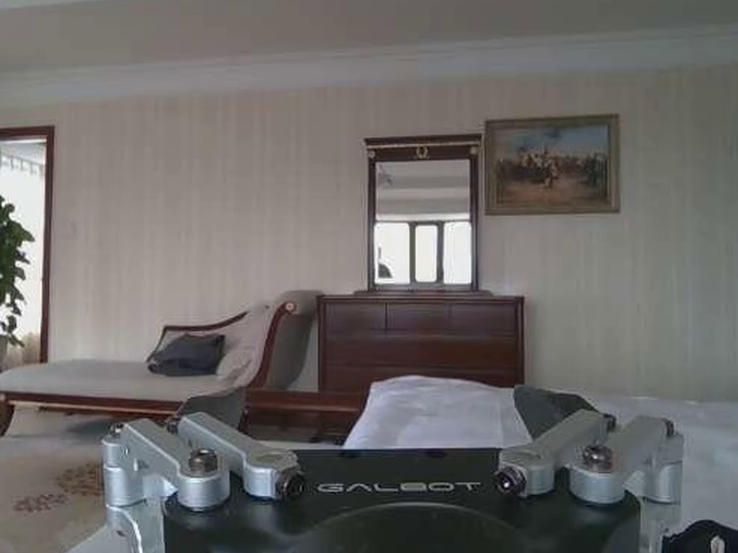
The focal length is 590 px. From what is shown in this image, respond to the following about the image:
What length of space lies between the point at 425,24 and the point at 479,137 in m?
0.754

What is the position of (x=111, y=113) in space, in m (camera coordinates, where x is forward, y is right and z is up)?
(4.173, -1.864, 1.184)

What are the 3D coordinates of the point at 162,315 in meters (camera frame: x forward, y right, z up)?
(4.087, -1.443, -0.272)

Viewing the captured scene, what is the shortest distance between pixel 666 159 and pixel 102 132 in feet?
12.454

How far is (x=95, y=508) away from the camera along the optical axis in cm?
239.5

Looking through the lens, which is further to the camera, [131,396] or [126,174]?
[126,174]

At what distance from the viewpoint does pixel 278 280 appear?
396.9cm

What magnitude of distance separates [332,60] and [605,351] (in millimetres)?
2567

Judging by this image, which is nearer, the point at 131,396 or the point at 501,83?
the point at 131,396

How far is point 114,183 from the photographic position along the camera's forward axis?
4160 mm

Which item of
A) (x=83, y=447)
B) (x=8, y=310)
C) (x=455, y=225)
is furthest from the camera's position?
(x=8, y=310)

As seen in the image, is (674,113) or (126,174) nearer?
(674,113)

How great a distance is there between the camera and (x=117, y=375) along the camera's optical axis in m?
3.471

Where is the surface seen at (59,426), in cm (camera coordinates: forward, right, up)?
(372.4, -198.7, -96.3)

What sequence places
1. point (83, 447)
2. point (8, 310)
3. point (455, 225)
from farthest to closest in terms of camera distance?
point (8, 310), point (455, 225), point (83, 447)

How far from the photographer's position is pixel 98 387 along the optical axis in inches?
131.55

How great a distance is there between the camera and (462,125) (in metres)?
3.807

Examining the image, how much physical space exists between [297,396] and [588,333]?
234.5cm

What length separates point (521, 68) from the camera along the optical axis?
375.5 centimetres

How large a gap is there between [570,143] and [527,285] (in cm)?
92.9

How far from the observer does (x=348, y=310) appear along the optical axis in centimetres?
340.7

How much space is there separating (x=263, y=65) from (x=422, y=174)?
4.442 ft

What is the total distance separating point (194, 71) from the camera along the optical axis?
13.391ft
